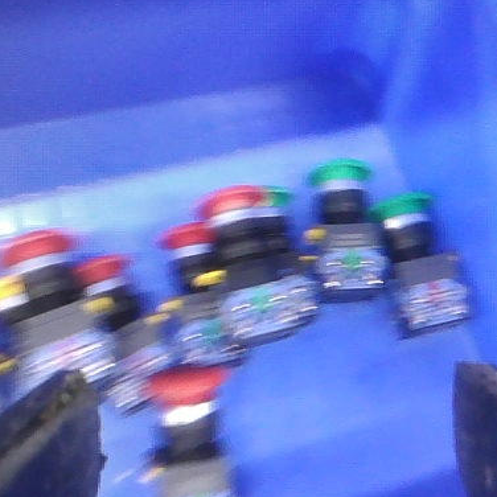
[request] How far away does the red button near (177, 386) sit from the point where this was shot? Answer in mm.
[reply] 290 millimeters.
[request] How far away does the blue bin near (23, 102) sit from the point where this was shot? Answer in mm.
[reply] 359 millimeters.
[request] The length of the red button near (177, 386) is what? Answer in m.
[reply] 0.032 meters.
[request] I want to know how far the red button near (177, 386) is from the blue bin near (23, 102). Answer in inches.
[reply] 7.3 inches.
